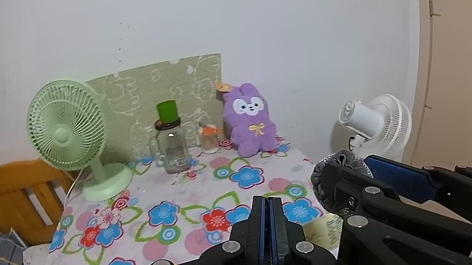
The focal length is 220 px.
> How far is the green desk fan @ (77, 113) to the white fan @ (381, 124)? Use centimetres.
90.7 cm
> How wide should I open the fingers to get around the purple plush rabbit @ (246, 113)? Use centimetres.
I'd put it at 11.7 cm.
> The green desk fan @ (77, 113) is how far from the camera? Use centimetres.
The green desk fan @ (77, 113) sits about 33.0 cm away.
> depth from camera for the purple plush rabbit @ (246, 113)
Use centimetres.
Roughly 61.9 cm from the viewpoint.
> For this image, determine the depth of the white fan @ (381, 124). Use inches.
The camera is 29.1 in from the white fan @ (381, 124).
